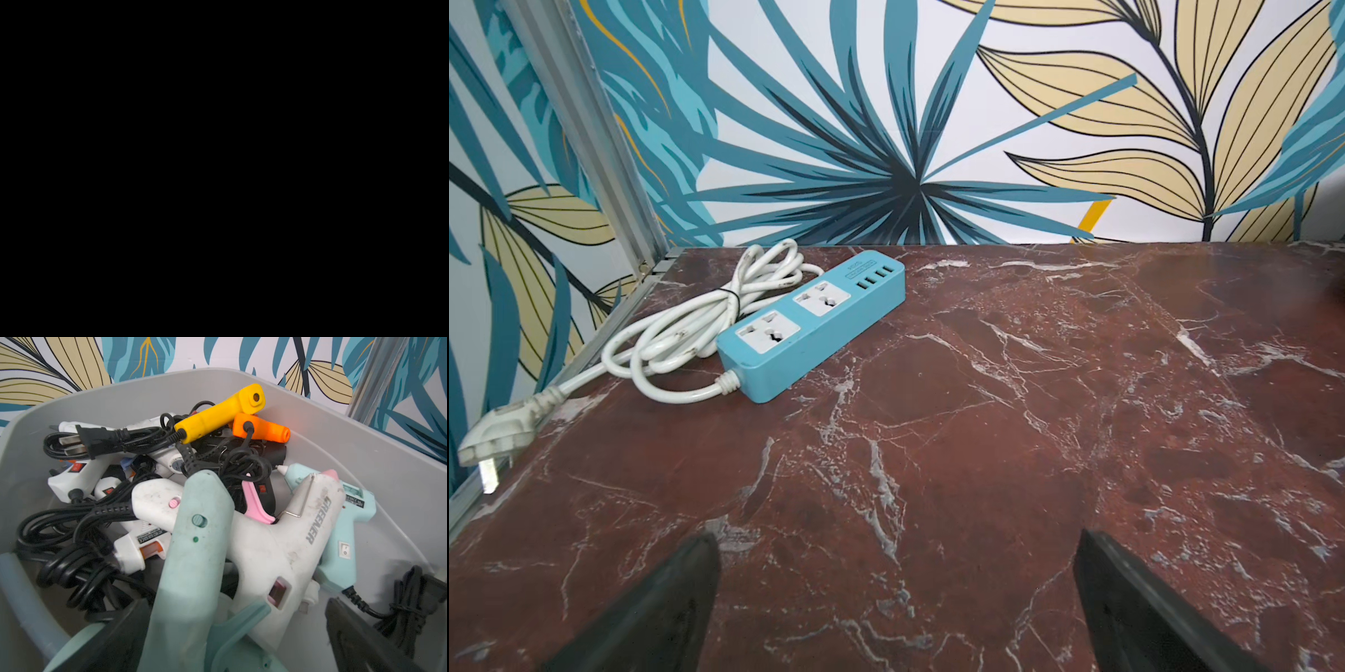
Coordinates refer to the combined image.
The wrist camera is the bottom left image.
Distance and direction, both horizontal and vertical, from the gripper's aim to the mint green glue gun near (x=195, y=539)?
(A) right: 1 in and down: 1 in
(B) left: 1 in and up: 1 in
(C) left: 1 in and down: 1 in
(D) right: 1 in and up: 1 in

(B) left: 1 in and up: 1 in

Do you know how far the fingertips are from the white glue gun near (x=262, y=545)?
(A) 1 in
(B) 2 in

(B) 2 in

